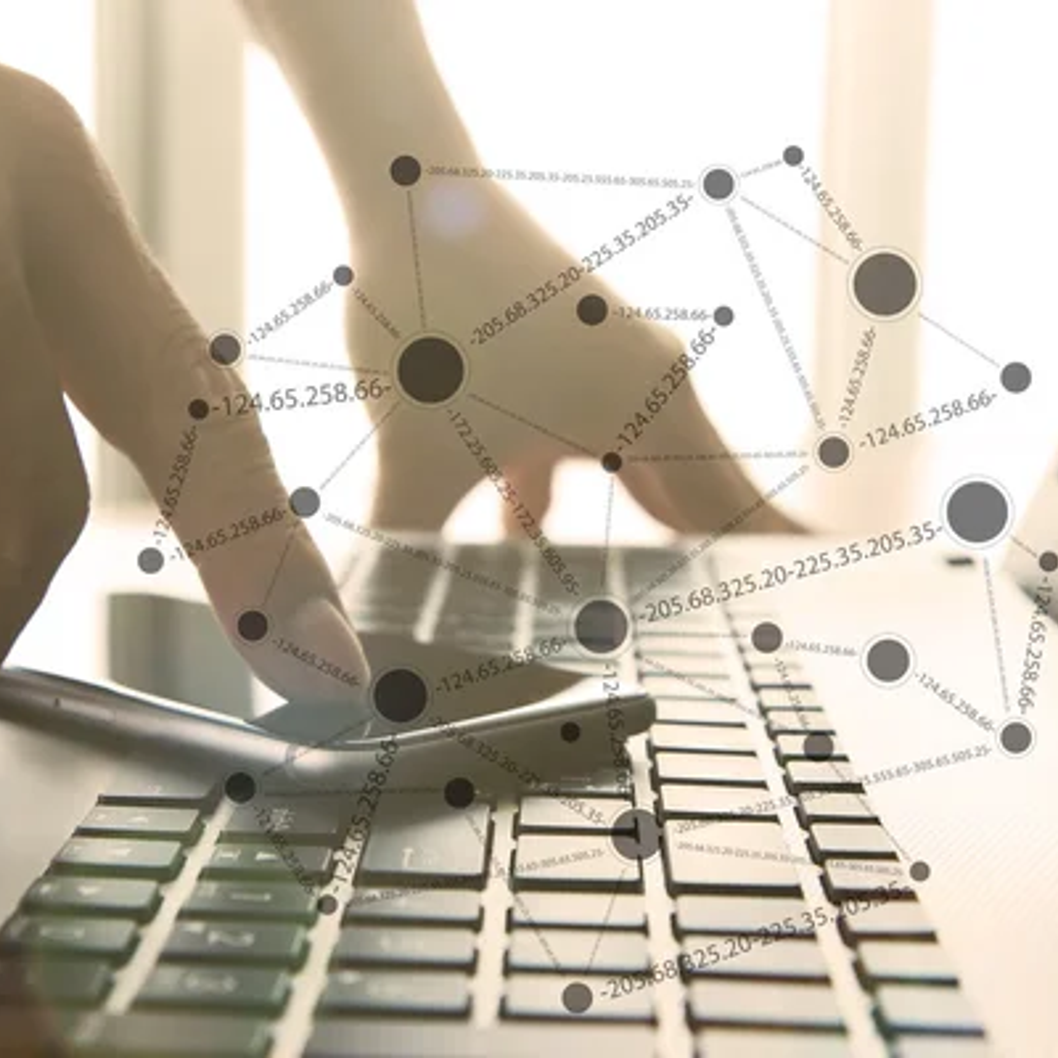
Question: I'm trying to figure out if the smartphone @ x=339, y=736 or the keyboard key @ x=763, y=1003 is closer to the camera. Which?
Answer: the keyboard key

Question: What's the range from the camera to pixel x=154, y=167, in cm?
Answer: 32.2 cm

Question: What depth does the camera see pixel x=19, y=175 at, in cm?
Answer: 32.3 cm

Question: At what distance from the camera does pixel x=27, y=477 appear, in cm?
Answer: 31.8 cm

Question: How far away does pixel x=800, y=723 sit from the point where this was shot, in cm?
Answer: 31.7 cm

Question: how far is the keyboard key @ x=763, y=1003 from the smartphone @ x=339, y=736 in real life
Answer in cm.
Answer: 8.5 cm

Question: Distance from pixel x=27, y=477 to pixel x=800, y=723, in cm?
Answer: 12.1 cm

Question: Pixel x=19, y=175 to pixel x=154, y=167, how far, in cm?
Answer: 2.1 cm

